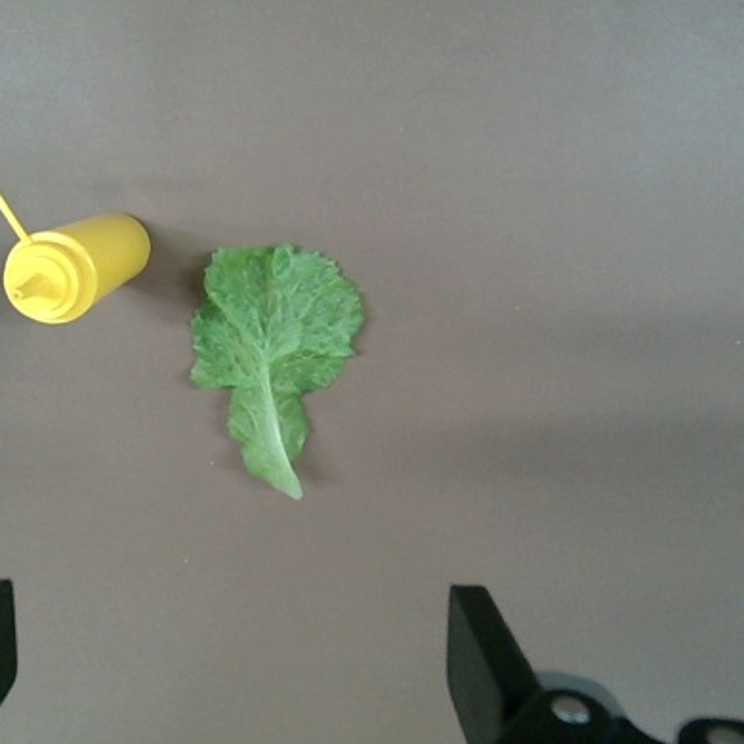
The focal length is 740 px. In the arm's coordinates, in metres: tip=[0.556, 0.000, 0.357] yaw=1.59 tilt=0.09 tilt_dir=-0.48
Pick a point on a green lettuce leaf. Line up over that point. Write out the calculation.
Green lettuce leaf: pixel (273, 342)
Spot straight below the gripper: (287, 325)
Offset right in the picture ≈ -0.009 m
Offset up in the picture ≈ -0.012 m
Picture right, in the arm's axes = (cos(yaw), sin(yaw)) = (cos(1.59), sin(1.59)) = (-0.019, 1.000)
Picture up, in the arm's axes = (-sin(yaw), cos(yaw)) = (-1.000, -0.019)
Move = offset right × picture right + offset up × picture up = -0.009 × (-0.019, 1.000) + (-0.012) × (-1.000, -0.019) = (0.012, -0.009) m
Target = tip + move = (0.556, 0.000) + (0.012, -0.009) = (0.568, -0.009) m
Length of the move = √(0.012² + (-0.009)²) = 0.015 m
Lined up before the move (within 0.02 m)? 0.015 < 0.02, so yes
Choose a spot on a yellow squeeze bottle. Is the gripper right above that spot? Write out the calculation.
Yellow squeeze bottle: pixel (75, 268)
Spot straight below the gripper: (287, 325)
Offset right in the picture ≈ -0.100 m
Offset up in the picture ≈ 0.052 m
Picture right, in the arm's axes = (cos(yaw), sin(yaw)) = (cos(1.59), sin(1.59)) = (-0.019, 1.000)
Picture up, in the arm's axes = (-sin(yaw), cos(yaw)) = (-1.000, -0.019)
Move = offset right × picture right + offset up × picture up = -0.100 × (-0.019, 1.000) + 0.052 × (-1.000, -0.019) = (-0.050, -0.101) m
Target = tip + move = (0.556, 0.000) + (-0.050, -0.101) = (0.506, -0.101) m
Length of the move = √((-0.050)² + (-0.101)²) = 0.113 m
Lined up (within 0.02 m)? 0.113 ≥ 0.02, so no
